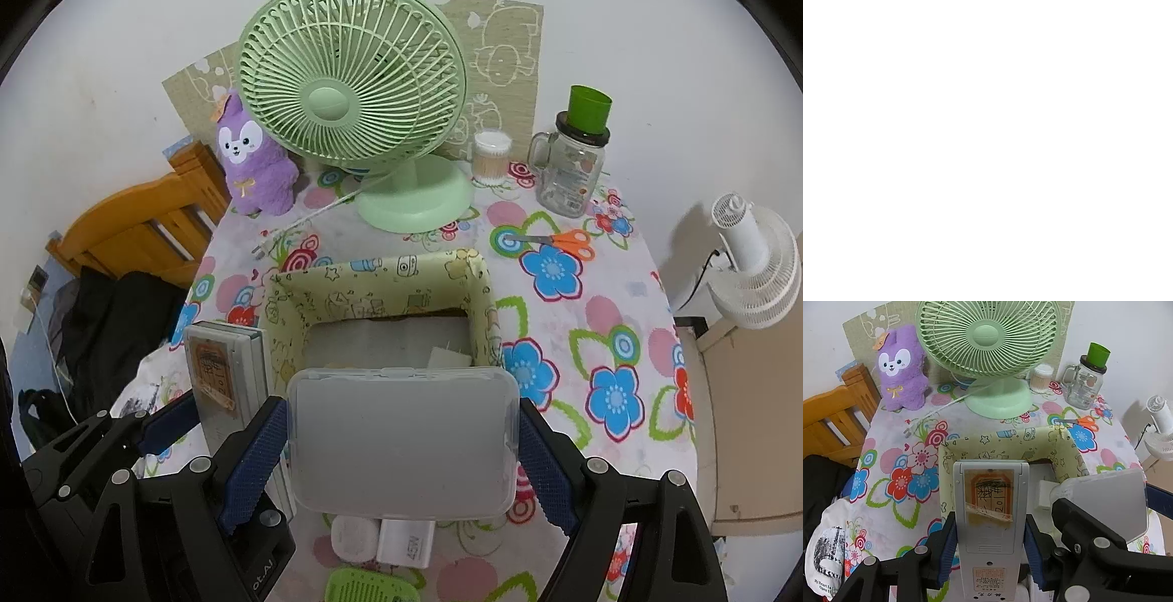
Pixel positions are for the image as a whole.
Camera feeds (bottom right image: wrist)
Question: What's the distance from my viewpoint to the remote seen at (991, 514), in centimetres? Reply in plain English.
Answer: The camera is separated from the remote seen at (991, 514) by 9.8 cm.

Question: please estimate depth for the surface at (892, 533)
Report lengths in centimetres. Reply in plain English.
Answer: From the lens, the surface at (892, 533) is about 25.7 cm away.

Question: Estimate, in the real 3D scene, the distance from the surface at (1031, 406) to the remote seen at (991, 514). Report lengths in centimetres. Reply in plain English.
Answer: As the crow flies, the surface at (1031, 406) to the remote seen at (991, 514) is 38.5 cm.

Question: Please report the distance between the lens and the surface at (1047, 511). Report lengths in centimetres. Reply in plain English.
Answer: From the lens, the surface at (1047, 511) is about 27.5 cm away.

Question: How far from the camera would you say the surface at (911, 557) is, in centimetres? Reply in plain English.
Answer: The surface at (911, 557) is at a depth of 6.4 cm.

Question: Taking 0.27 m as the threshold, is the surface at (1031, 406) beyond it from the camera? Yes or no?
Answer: yes

